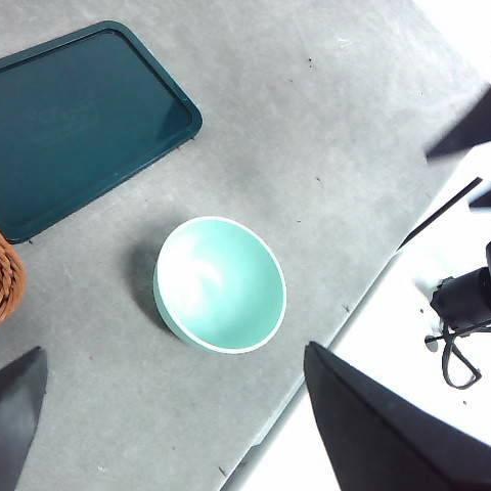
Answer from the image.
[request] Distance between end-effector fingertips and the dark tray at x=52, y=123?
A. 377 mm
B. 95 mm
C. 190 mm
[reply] A. 377 mm
